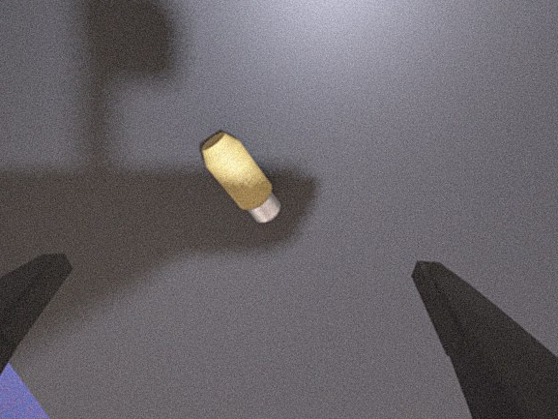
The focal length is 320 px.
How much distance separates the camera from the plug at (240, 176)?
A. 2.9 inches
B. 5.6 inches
B.
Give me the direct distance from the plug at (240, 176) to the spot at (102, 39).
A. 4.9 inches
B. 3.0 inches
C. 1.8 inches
B.
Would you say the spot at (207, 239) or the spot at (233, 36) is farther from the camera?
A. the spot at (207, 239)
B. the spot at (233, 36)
A.
